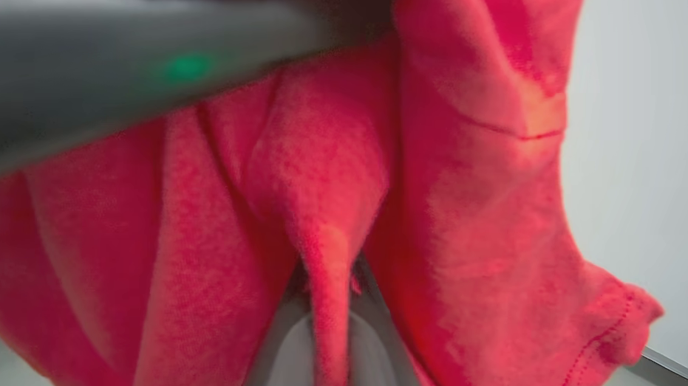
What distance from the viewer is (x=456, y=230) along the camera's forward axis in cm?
8.7

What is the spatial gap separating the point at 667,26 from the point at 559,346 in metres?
0.504

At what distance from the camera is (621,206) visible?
21.06 inches

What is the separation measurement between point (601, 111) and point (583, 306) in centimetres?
49.5

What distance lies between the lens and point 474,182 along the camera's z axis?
8.0cm

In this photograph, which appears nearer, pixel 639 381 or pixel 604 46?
pixel 604 46

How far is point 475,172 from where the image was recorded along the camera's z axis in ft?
0.257

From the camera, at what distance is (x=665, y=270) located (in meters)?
0.530

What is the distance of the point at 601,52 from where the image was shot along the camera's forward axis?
48.5cm

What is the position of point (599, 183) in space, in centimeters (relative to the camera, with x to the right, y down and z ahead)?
(36.5, -1.3, 54.0)

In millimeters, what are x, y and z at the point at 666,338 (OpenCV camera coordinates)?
(496, 224, 561)

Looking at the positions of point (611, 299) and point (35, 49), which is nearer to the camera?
point (35, 49)

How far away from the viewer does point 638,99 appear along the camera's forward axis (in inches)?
18.94

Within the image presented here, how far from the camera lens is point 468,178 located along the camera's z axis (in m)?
0.079

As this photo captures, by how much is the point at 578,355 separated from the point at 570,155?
0.507 m

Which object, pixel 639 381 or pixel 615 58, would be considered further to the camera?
pixel 639 381

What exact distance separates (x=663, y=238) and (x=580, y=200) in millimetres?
113

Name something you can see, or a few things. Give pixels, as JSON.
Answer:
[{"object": "red garment", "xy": [326, 195]}]
